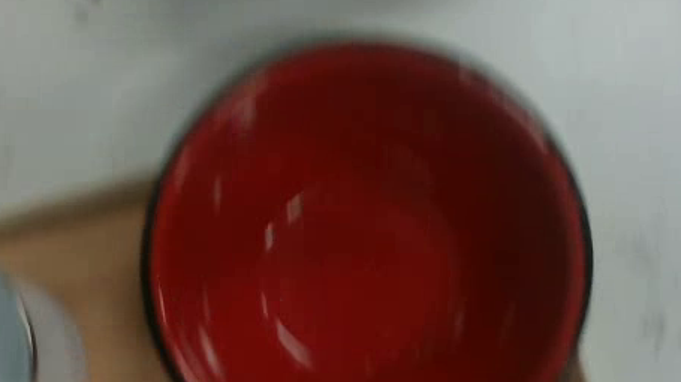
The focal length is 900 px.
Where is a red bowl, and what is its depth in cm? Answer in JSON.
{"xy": [367, 247], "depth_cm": 36.7}
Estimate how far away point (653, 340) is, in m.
0.36
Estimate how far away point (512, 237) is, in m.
0.33
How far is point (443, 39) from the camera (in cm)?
38.3
